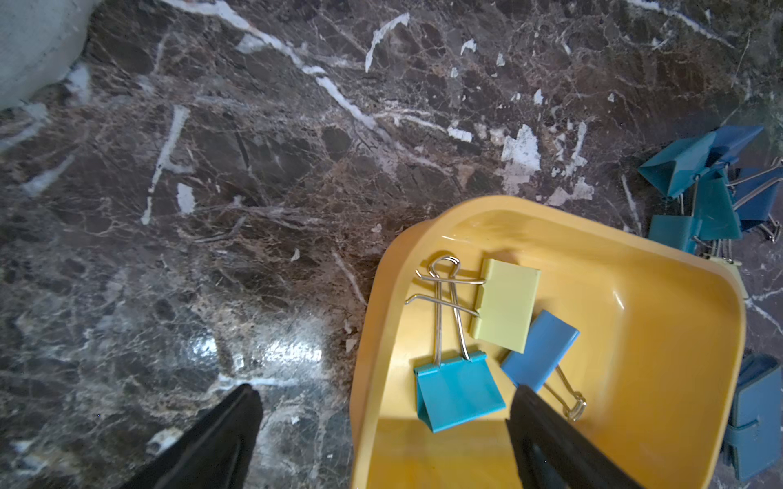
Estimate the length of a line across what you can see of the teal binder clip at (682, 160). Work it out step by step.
Real size ≈ 3.2 cm
Opposite edges: (671, 144), (696, 178)
Size in pixels = √((696 − 671)² + (178 − 144)²) = 42 px
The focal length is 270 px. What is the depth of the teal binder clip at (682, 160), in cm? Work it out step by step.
Distance = focal length × real size / size in pixels = 270 × 3.2 / 42 = 20.6 cm
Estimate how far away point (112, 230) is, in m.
0.13
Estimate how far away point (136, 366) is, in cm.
13.3
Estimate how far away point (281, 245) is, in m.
0.15
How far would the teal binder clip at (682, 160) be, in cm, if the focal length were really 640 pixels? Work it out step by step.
Distance = focal length × real size / size in pixels = 640 × 3.2 / 42 = 48.8 cm
